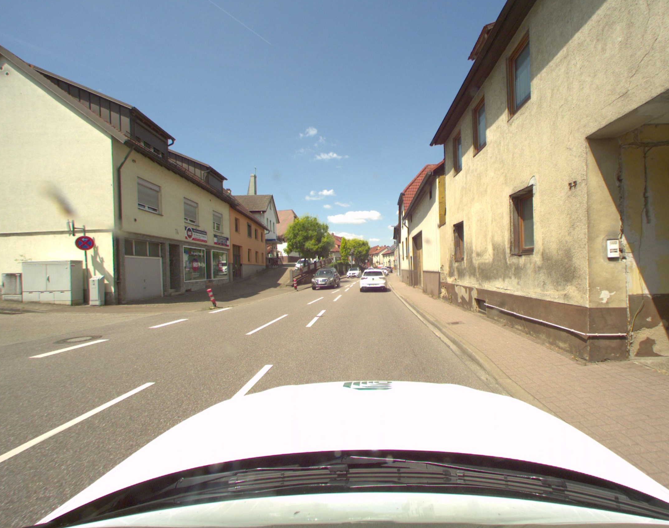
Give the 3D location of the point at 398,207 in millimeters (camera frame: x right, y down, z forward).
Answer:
(6172, -5273, 27780)

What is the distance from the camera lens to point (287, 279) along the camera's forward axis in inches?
1238

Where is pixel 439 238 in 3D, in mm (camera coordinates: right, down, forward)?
(4303, -1010, 11753)

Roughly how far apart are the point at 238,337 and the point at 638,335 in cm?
728

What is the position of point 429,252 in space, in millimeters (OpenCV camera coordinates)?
(4590, -537, 13931)

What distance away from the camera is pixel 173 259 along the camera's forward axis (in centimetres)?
1879

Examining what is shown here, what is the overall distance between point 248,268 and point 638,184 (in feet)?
101

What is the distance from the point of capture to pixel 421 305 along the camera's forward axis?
10.6 m

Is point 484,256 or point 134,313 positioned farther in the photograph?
point 134,313

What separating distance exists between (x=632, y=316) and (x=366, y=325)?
5.34m

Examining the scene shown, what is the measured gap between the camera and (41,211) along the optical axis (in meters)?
14.0

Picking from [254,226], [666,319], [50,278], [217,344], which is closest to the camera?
[666,319]

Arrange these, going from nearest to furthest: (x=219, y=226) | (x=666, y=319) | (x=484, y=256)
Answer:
(x=666, y=319) < (x=484, y=256) < (x=219, y=226)

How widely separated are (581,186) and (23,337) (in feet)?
40.8

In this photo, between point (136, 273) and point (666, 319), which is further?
point (136, 273)

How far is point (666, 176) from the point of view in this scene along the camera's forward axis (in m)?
3.67

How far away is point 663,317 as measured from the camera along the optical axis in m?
3.65

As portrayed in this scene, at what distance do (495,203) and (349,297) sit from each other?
1022 centimetres

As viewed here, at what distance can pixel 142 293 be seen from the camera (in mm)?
15727

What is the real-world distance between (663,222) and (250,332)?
805 cm

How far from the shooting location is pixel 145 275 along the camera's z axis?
16.0 meters

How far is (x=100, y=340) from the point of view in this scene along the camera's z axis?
7.86 meters

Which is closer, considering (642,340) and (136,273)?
(642,340)
